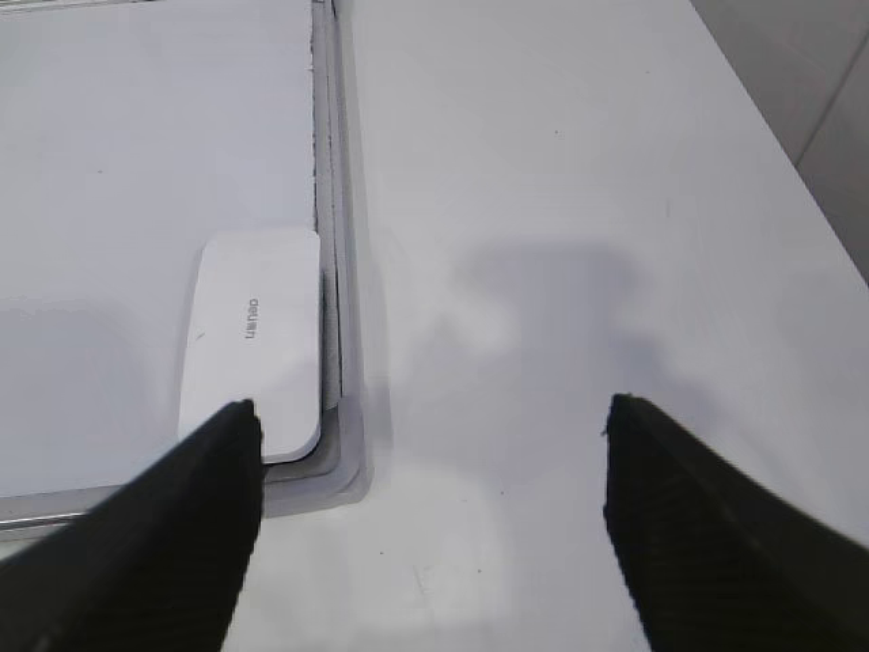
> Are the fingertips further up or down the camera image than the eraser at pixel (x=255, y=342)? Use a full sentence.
The fingertips are further down in the camera image.
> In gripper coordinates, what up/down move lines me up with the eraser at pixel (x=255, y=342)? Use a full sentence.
The TCP, moving up or down in the end effector's frame to center on the eraser at pixel (x=255, y=342), needs to go 64 millimetres down.
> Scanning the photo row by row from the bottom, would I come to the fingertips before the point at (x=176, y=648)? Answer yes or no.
No.
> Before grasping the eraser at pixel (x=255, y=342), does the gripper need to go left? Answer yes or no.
yes
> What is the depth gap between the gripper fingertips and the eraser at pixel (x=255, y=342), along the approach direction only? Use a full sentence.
Ignoring sideways offset, the eraser at pixel (x=255, y=342) is ahead of the fingertips along the tool axis by 161 millimetres.
